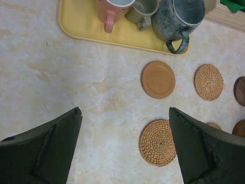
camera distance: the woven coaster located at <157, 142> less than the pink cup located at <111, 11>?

no

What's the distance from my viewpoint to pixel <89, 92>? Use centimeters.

30.8 centimeters

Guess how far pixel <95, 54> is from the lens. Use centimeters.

31.6 centimeters

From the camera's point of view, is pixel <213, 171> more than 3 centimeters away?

yes

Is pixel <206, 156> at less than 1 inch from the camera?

no

